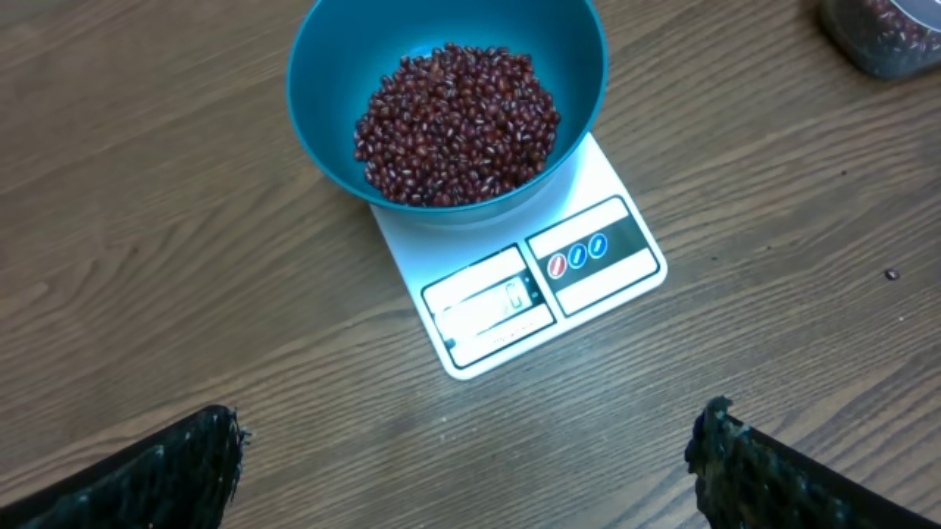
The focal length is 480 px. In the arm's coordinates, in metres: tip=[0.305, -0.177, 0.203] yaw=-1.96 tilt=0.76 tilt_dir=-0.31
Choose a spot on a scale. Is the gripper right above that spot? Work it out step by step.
Scale: at (518, 274)
Spot straight below the gripper: (494, 423)
Offset right in the picture ≈ 0.016 m
Offset up in the picture ≈ 0.089 m
Picture right, in the arm's axes = (cos(yaw), sin(yaw)) = (cos(-1.96), sin(-1.96)) = (-0.379, -0.925)
Picture up, in the arm's axes = (-sin(yaw), cos(yaw)) = (0.925, -0.379)
Move = offset right × picture right + offset up × picture up = 0.016 × (-0.379, -0.925) + 0.089 × (0.925, -0.379) = (0.076, -0.049) m
Goal = tip + move = (0.305, -0.177) + (0.076, -0.049) = (0.381, -0.226) m
Length of the move = √(0.076² + (-0.049)²) = 0.090 m
Lined up (within 0.02 m)? 0.090 ≥ 0.02, so no
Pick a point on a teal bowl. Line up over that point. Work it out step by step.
Teal bowl: at (358, 36)
Spot straight below the gripper: (494, 423)
Offset right in the picture ≈ -0.078 m
Offset up in the picture ≈ 0.223 m
Picture right, in the arm's axes = (cos(yaw), sin(yaw)) = (cos(-1.96), sin(-1.96)) = (-0.379, -0.925)
Picture up, in the arm's axes = (-sin(yaw), cos(yaw)) = (0.925, -0.379)
Move = offset right × picture right + offset up × picture up = -0.078 × (-0.379, -0.925) + 0.223 × (0.925, -0.379) = (0.236, -0.012) m
Goal = tip + move = (0.305, -0.177) + (0.236, -0.012) = (0.541, -0.189) m
Length of the move = √(0.236² + (-0.012)²) = 0.236 m
Lined up before moving (within 0.02 m)? 0.236 ≥ 0.02, so no
